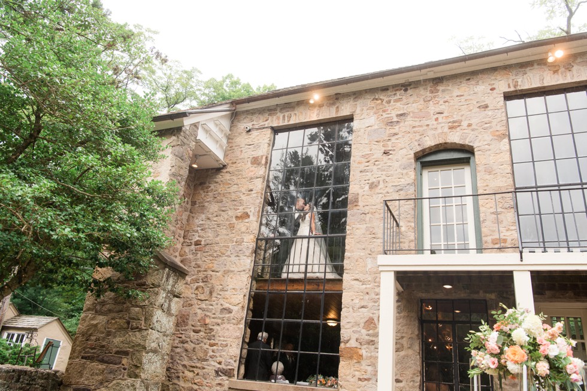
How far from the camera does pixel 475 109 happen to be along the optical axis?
6766mm

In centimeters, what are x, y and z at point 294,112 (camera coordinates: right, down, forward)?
(3, -179, 834)

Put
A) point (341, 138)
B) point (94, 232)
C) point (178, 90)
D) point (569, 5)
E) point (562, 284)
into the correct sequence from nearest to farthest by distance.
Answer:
point (94, 232), point (562, 284), point (341, 138), point (569, 5), point (178, 90)

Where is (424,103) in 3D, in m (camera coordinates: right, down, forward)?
(2.42, -1.71, 7.21)

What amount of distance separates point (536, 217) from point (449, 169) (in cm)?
154

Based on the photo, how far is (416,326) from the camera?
19.3ft

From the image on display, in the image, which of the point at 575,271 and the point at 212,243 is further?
the point at 212,243

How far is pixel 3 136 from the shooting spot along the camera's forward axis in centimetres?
471

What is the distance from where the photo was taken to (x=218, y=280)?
7.39 metres

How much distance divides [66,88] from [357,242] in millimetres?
4729

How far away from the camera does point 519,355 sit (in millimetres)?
3670

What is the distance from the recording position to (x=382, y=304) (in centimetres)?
513

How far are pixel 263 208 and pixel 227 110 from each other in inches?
95.2

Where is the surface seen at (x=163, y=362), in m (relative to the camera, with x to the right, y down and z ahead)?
(-1.97, 2.52, 5.89)

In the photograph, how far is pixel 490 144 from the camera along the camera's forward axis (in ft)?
21.0

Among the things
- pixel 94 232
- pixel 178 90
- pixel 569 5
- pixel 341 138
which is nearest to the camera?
pixel 94 232

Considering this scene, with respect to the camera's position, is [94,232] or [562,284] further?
[562,284]

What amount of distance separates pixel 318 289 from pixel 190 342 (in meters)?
2.57

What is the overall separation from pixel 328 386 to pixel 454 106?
5.22m

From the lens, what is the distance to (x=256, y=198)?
780cm

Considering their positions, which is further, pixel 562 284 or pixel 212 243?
pixel 212 243

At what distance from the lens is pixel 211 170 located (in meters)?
8.57

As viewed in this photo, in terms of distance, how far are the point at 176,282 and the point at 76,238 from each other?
2.28 metres
